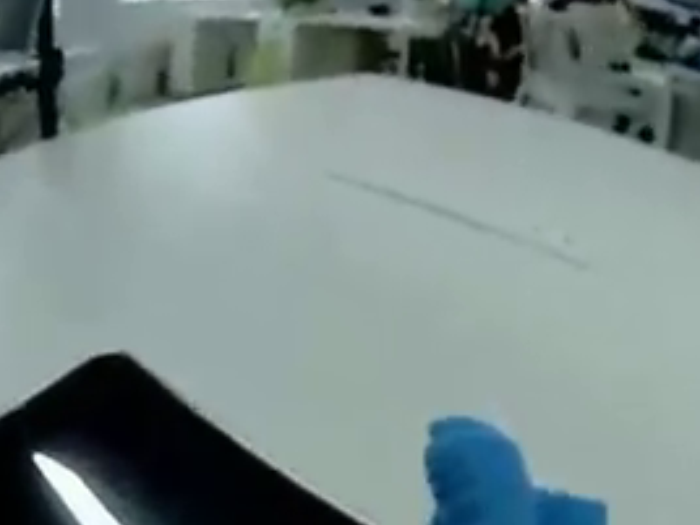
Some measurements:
Prompt: Check: pixel 497,319 nearer than 10 cm to camera?
Response: no

Prompt: Please determine how far apart pixel 197,150 and pixel 215,400 are. Give it in centimeters.
Response: 45.0

Prompt: Could you figure out which of pixel 447,523 and pixel 215,400 is farther away?
Response: pixel 215,400

Prompt: Which would the camera see as farther away: pixel 502,419 or pixel 314,191?
Response: pixel 314,191

